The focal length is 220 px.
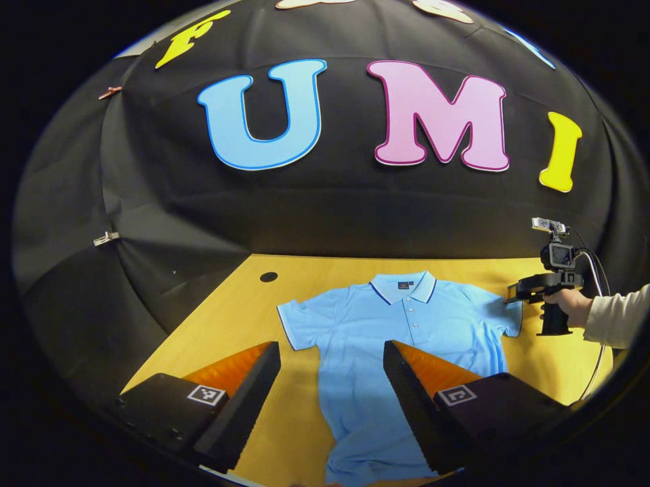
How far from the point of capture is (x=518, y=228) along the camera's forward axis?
0.457m

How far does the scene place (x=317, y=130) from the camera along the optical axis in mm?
416

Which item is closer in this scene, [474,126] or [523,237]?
[474,126]

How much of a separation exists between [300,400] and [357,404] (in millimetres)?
88

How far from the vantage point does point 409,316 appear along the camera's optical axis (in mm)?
398

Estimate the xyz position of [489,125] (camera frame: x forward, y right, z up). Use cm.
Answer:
(32.3, 37.3, 31.9)

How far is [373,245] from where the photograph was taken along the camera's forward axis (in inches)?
24.20

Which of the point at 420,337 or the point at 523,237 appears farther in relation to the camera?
the point at 523,237

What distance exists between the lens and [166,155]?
484mm

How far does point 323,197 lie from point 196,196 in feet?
1.252

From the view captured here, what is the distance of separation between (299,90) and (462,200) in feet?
1.596

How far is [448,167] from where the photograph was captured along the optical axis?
0.413 metres

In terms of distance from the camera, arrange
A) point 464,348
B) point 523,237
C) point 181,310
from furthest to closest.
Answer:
point 181,310, point 523,237, point 464,348

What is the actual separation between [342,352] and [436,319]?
200 mm

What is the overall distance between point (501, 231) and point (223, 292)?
818 mm

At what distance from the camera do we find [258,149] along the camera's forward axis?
17.80 inches

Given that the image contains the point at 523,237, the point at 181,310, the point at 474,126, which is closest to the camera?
the point at 474,126

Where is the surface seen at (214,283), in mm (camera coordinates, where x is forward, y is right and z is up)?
(709, -399, -161)

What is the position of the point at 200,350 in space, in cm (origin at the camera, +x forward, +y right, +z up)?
(34.9, -26.3, -24.9)

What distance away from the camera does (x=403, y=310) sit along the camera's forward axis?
41.6cm

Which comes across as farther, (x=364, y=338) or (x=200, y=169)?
(x=200, y=169)

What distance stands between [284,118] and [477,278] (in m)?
0.659

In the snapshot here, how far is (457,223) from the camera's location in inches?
19.81
